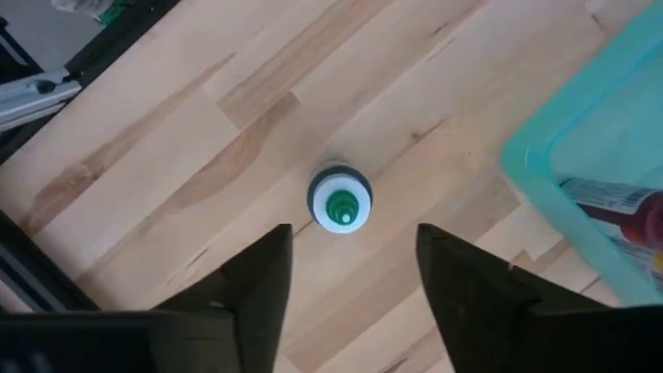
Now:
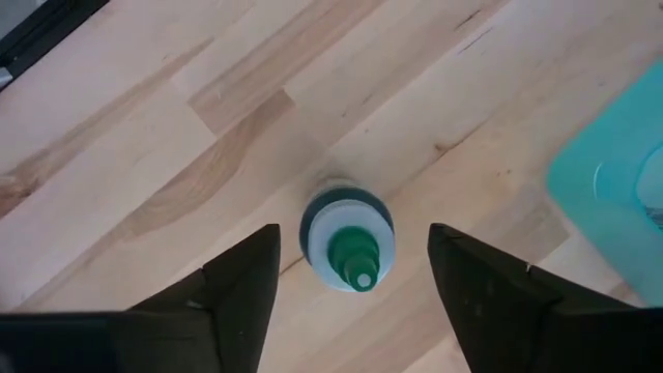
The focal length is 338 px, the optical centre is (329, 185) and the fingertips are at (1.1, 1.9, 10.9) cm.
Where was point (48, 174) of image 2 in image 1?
[110, 162]
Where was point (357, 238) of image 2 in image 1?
[344, 196]
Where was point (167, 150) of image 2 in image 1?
[201, 142]
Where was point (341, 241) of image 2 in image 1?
[333, 199]
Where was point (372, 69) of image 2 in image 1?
[361, 75]
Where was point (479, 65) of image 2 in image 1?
[446, 69]
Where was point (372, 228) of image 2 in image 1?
[355, 191]
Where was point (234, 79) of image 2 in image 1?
[253, 84]
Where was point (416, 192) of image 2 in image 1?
[397, 171]
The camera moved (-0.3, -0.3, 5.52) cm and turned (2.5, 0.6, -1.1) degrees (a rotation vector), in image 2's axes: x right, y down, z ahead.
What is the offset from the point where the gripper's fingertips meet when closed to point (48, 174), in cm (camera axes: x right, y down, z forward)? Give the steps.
Same point in image 1: (110, 162)
Lens distortion: small
Without the rotation = (110, 162) rotated by (-2.5, -0.6, 1.1) degrees = (106, 172)
Disparity in x = 106 − 48 = 58 px
Pixels from centre = 106 − 329 = -223 px
Depth = (focal length × move right − pixels from centre × move ahead) ÷ disparity = (338 × (-0.3) − (-223) × 5.52) ÷ 58 = (-101.4 − (-1230.96)) ÷ 58 = 1129.56 ÷ 58 = 19.5 cm
Right of the camera ≈ -16.4 cm
Down from the camera ≈ -0.6 cm
From the fingertips = (right, down, depth) − fingertips = (-16.4, -0.6, 19.5) − (1.1, 1.9, 10.9) = (-17.5, -2.5, 8.6) cm
Would the fingertips close on that exact spot? no
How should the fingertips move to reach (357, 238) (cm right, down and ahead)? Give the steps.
Same point in image 1: (344, 196)
Lens distortion: small
Without the rotation = (344, 196) rotated by (-2.5, -0.6, 1.1) degrees = (340, 211)
Disparity in y = 211 − 238 = -27 px
Pixels from centre = 211 − 185 = 26 px
Depth = (focal length × move down − pixels from centre × move ahead) ÷ disparity = (338 × (-0.3) − 26 × 5.52) ÷ (-27) = (-101.4 − 143.52) ÷ (-27) = -244.92 ÷ (-27) = 9.1 cm
Right of the camera = (x − centre x) × depth ÷ focal length = (357 − 329) × 9.1 ÷ 338 = 0.8 cm
Down from the camera = (y − centre y) × depth ÷ focal length = (238 − 185) × 9.1 ÷ 338 = 1.4 cm
From the fingertips = (right, down, depth) − fingertips = (0.8, 1.4, 9.1) − (1.1, 1.9, 10.9) = (-0.3, -0.5, -1.8) cm
Would the fingertips close on that exact spot? maybe
